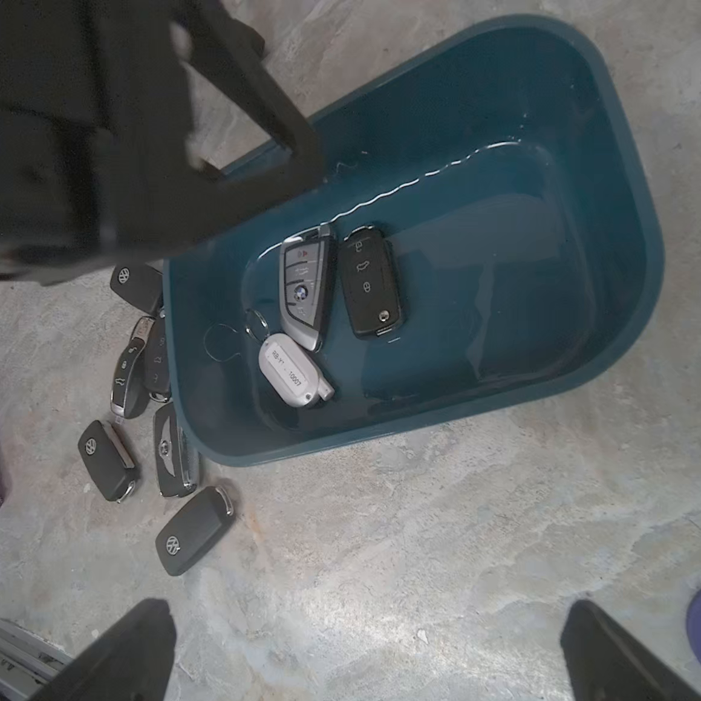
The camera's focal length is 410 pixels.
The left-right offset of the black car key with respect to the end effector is 0.1 centimetres right.
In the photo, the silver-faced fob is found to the left of the gripper.
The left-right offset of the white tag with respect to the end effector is 5.2 centimetres left.
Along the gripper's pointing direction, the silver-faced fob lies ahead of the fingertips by 20.6 centimetres.
